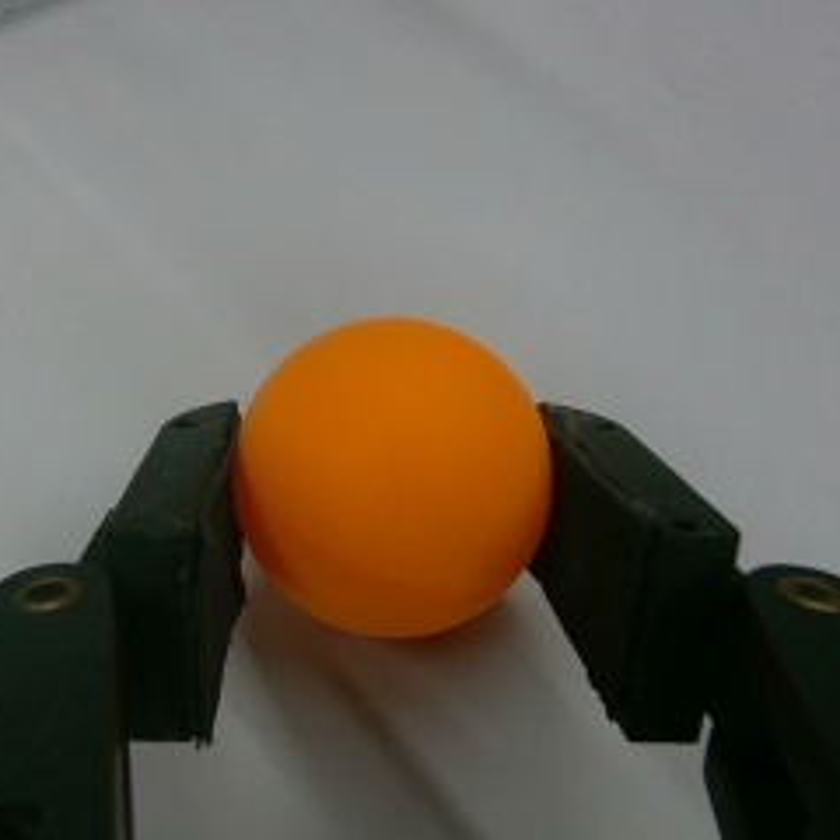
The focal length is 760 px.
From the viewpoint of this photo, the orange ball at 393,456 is 7.0 cm away.
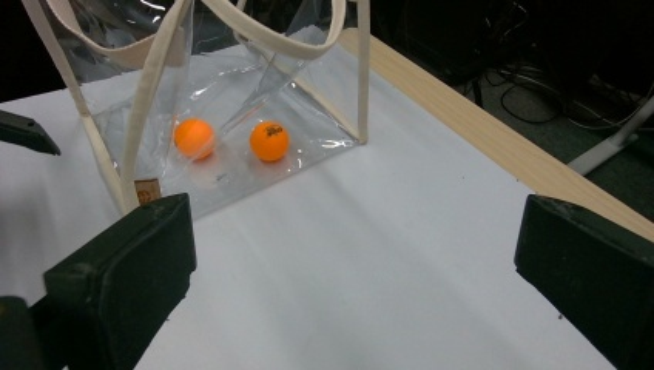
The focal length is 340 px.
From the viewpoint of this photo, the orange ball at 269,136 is 34.2 cm away.
